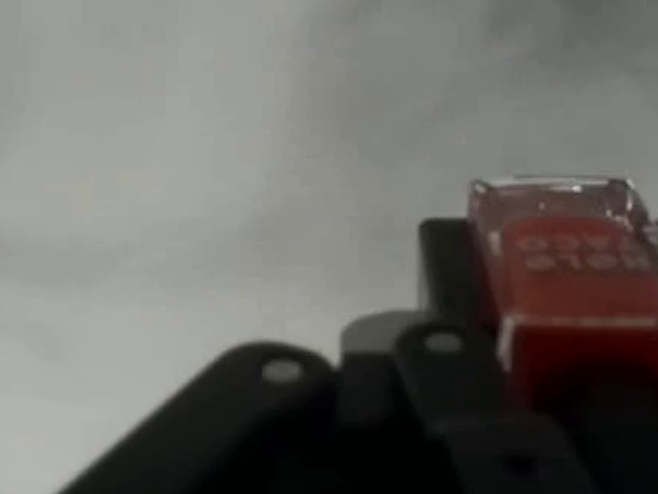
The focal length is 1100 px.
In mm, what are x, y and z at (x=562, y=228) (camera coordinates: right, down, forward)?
(33, -3, 153)

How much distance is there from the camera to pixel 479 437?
10.3 cm

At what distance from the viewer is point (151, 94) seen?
9.45 inches

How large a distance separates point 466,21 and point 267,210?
64mm

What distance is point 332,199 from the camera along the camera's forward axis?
257 millimetres

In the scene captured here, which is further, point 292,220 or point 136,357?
point 136,357

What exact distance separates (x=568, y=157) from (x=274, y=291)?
0.077 metres

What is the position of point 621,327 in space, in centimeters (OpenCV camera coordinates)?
(3.4, 0.9, 13.0)

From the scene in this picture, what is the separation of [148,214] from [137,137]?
0.79 inches

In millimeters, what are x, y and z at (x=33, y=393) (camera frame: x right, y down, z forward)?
(-74, 36, 285)

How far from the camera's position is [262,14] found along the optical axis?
9.06 inches

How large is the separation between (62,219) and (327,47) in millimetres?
74

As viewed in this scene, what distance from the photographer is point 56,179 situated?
25.1 centimetres

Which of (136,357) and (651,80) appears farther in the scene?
(136,357)

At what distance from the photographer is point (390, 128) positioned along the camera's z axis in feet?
0.809

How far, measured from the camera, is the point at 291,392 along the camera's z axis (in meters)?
0.118

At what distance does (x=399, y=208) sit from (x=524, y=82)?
42mm

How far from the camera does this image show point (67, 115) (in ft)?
0.795

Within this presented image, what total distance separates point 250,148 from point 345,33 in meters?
0.035

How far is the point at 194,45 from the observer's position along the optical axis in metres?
0.234
